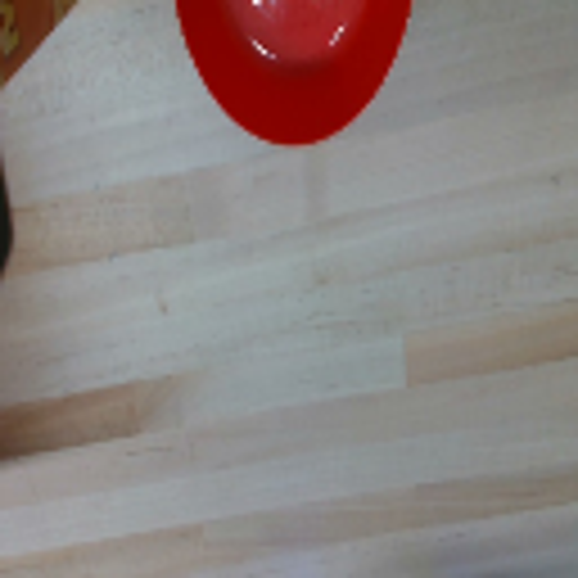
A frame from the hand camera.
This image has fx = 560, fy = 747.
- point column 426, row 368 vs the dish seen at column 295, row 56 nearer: dish seen at column 295, row 56
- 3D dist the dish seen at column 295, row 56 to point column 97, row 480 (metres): 0.282
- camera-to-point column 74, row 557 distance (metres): 0.460
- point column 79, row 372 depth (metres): 0.394
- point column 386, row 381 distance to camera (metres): 0.399
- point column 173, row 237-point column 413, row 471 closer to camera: point column 173, row 237
